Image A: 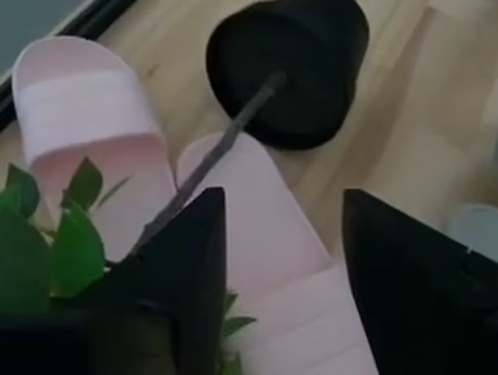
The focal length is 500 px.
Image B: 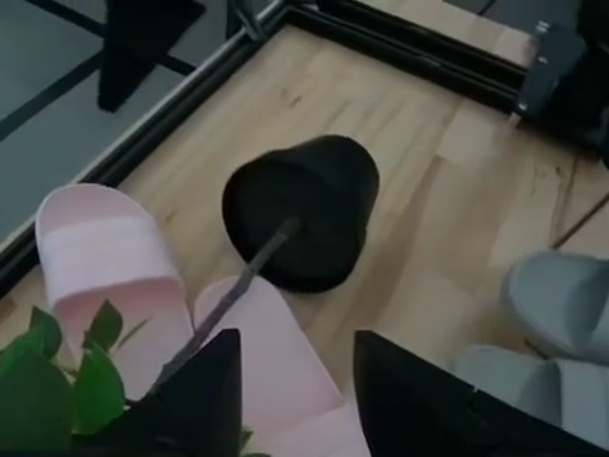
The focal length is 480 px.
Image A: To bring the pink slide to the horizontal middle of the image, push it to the right.
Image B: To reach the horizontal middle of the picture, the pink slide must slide right.
